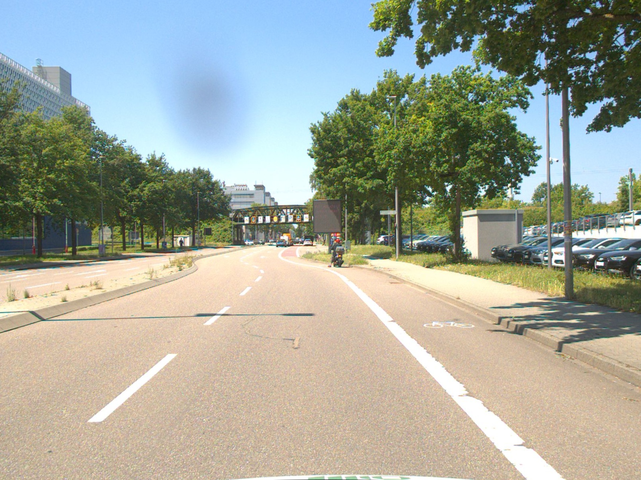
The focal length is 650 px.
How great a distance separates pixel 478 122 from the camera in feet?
89.9

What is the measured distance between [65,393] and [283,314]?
6894mm

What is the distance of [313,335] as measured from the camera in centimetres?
1038

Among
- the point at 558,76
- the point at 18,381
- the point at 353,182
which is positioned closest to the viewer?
the point at 18,381

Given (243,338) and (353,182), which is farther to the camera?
(353,182)

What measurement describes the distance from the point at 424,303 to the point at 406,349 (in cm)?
653

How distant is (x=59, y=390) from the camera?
21.7 feet

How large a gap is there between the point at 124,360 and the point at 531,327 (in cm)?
623

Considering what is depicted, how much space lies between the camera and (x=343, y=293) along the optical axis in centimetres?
1847

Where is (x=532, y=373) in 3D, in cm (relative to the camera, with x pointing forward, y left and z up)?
(746, -245, -147)

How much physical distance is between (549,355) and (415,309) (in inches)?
219

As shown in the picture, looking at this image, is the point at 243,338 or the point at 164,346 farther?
the point at 243,338

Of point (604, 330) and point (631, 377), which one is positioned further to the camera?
point (604, 330)

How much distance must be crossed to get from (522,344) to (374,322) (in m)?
3.18

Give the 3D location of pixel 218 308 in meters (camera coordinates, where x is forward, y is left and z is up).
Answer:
(14.37, 2.27, -1.45)

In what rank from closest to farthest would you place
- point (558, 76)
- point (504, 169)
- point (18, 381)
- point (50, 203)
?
point (18, 381) → point (558, 76) → point (504, 169) → point (50, 203)

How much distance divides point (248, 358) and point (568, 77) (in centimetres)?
931

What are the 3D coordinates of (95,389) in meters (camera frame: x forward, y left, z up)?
(6.61, 2.29, -1.45)

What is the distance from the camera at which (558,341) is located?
30.1ft

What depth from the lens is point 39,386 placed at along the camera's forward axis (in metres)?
6.73

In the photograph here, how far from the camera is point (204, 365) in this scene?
7933mm

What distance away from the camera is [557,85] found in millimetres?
13776

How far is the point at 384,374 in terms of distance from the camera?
7.34 meters
